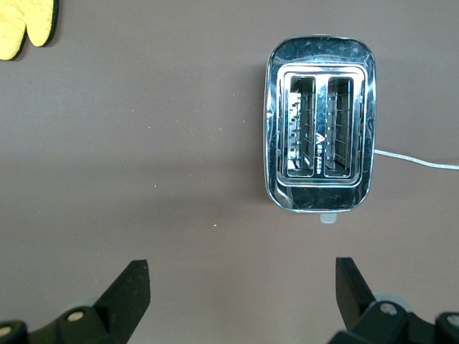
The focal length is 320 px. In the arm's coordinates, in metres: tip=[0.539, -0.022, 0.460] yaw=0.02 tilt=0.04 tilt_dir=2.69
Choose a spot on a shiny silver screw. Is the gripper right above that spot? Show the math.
Shiny silver screw: at (456, 321)
Spot straight below the gripper: (265, 156)
Offset right in the image ≈ 0.072 m
Offset up in the image ≈ 0.013 m (measured in the arm's xy plane; from this camera angle, the point appears below the landing spot)
Image right, in the arm's axes = (cos(yaw), sin(yaw)) = (cos(0.02), sin(0.02)) = (1.000, 0.020)
Image up, in the arm's axes = (-sin(yaw), cos(yaw)) = (-0.020, 1.000)
Move = offset right * image right + offset up * image up = 0.072 * (1.000, 0.020) + 0.013 * (-0.020, 1.000) = (0.072, 0.014) m
New position = tip + move = (0.539, -0.022) + (0.072, 0.014) = (0.611, -0.008) m
Length of the move = sqrt(0.072^2 + 0.014^2) = 0.073 m
Lined up (within 0.02 m)? 0.073 >= 0.02, so no
